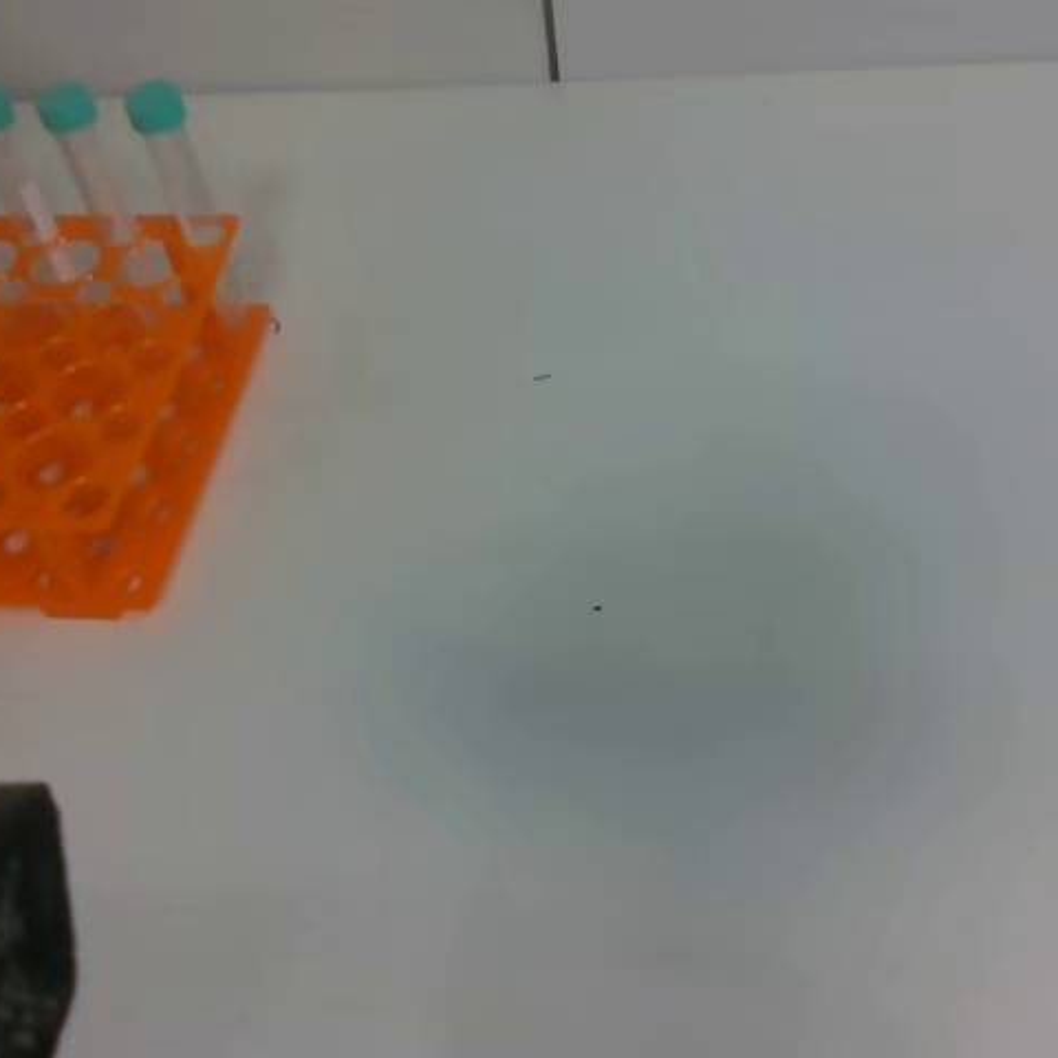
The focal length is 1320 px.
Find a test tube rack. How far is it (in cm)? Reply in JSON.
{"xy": [27, 424], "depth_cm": 48.5}
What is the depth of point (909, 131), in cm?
64.5
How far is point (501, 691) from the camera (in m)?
0.450
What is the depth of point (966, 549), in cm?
47.1
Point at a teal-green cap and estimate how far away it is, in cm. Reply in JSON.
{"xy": [153, 104], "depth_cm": 50.0}
